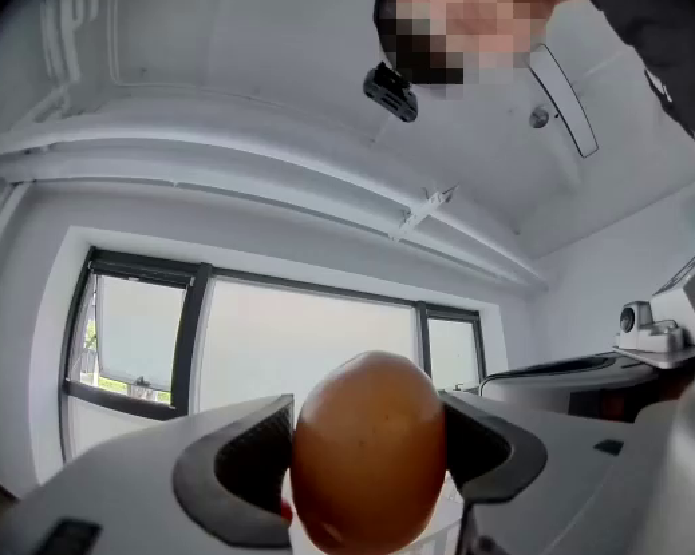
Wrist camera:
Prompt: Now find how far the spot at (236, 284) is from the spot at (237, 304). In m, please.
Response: 0.135

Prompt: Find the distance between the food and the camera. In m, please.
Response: 0.061

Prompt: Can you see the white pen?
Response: nope

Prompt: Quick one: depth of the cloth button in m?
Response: no cloth button in this image

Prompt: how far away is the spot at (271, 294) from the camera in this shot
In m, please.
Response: 1.323

